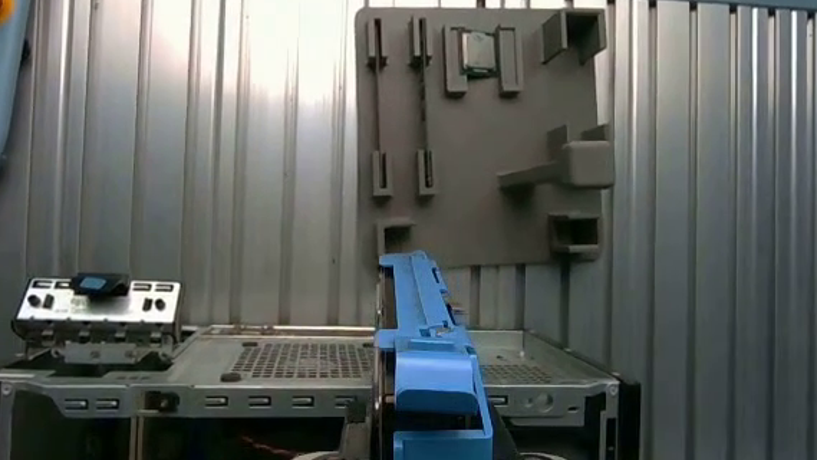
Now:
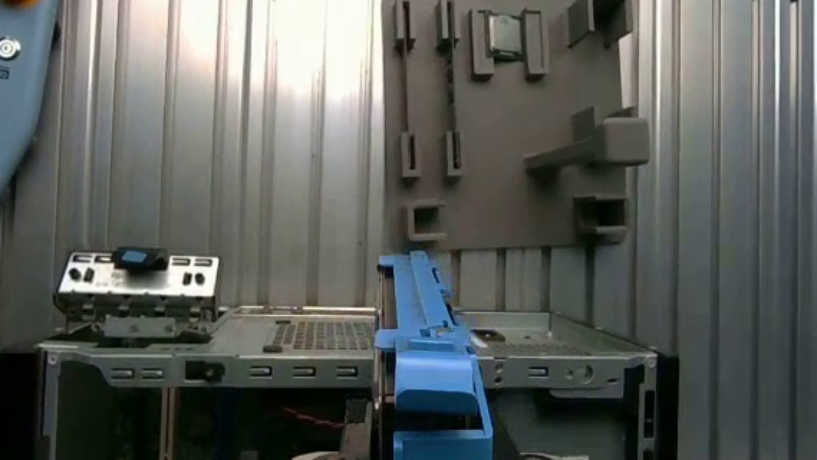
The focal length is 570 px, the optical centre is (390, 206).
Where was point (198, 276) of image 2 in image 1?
[159, 302]
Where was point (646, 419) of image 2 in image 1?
[608, 447]
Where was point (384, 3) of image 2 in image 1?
[357, 20]
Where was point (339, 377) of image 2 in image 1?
[295, 406]
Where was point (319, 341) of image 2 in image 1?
[280, 367]
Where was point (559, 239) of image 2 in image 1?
[533, 256]
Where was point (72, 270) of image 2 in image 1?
[31, 297]
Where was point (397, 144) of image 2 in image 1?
[368, 162]
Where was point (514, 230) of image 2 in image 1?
[487, 248]
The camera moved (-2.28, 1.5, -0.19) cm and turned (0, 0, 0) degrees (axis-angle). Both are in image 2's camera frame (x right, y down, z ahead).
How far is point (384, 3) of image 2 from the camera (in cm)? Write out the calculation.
Same point in image 1: (357, 20)
Lens distortion: small
Without the rotation = (357, 20) rotated by (0, 0, 0) degrees = (357, 20)
Shift in x = 357 - 384 = -27 px
Pixels from centre = 357 - 390 = -33 px
Depth = (focal length * move right - pixels from centre * move ahead) / shift = (570 * (-2.28) - (-33) * (-0.19)) / (-27) = (-1299.6 - 6.27) / (-27) = -1305.87 / (-27) = 48.4 cm
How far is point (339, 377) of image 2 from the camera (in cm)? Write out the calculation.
Same point in image 1: (295, 406)
Lens distortion: small
Without the rotation = (295, 406) rotated by (0, 0, 0) degrees = (295, 406)
Shift in x = 295 - 339 = -44 px
Pixels from centre = 295 - 390 = -95 px
Depth = (focal length * move right - pixels from centre * move ahead) / shift = (570 * (-2.28) - (-95) * (-0.19)) / (-44) = (-1299.6 - 18.05) / (-44) = -1317.65 / (-44) = 29.9 cm
